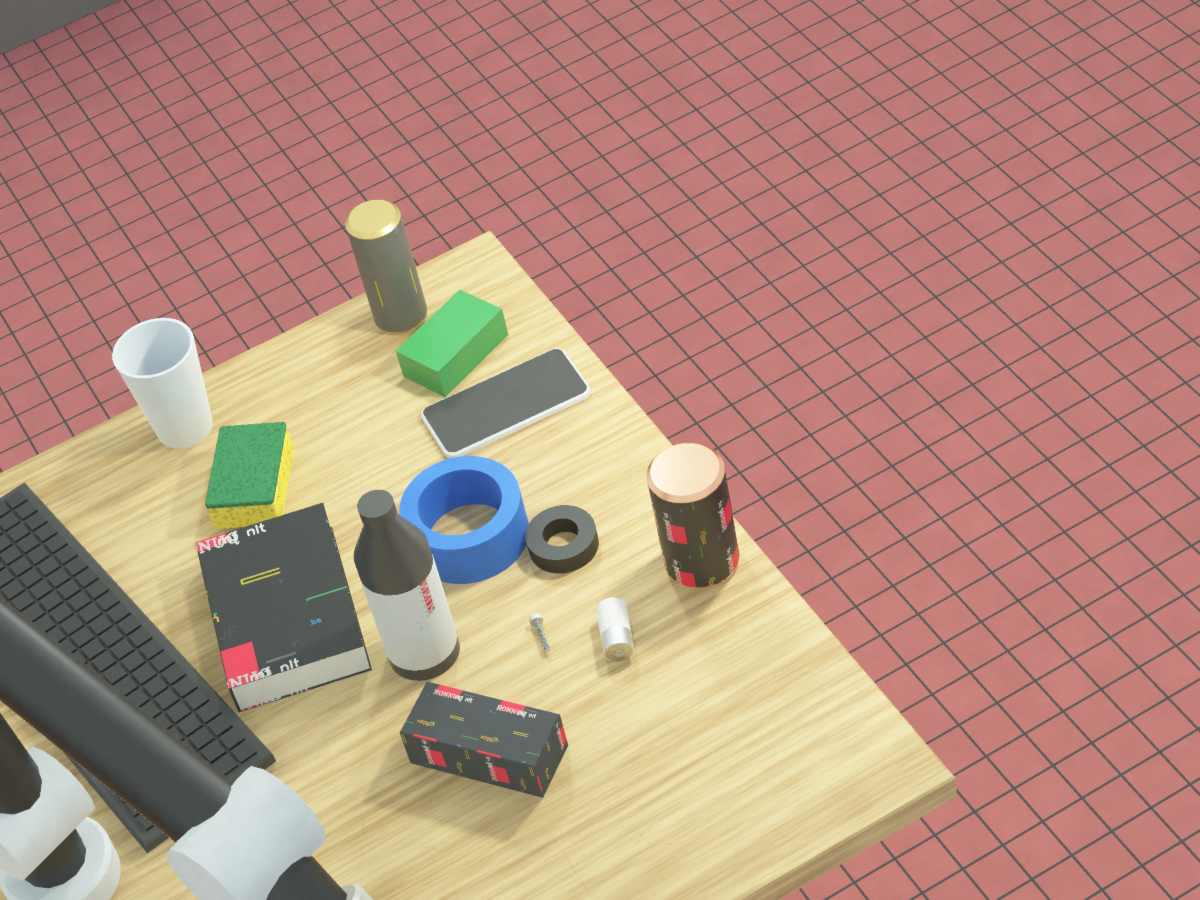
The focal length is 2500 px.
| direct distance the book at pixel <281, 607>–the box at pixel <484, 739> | 0.8 feet |
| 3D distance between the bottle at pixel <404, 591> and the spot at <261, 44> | 6.5 feet |
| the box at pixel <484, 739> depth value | 6.7 feet |
